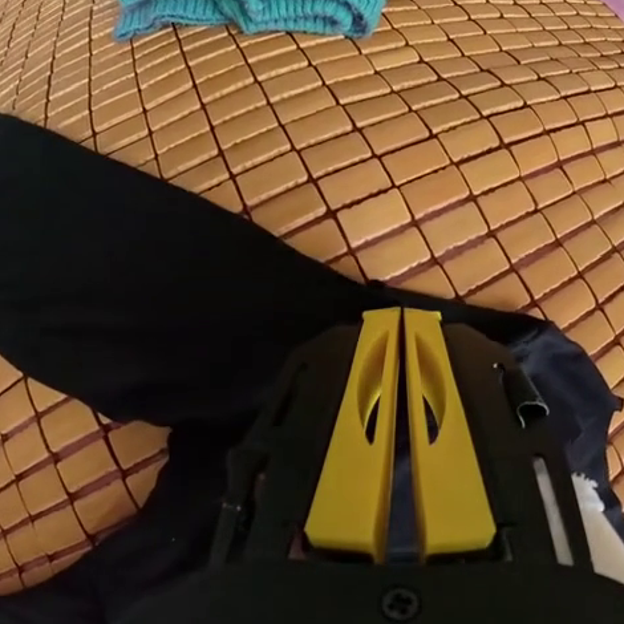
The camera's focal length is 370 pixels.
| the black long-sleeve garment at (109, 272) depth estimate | 16.3 cm |
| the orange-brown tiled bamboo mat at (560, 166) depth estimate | 16.6 cm |
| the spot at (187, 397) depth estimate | 14.8 cm |
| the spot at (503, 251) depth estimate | 15.8 cm |
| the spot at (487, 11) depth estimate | 20.4 cm |
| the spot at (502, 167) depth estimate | 16.4 cm |
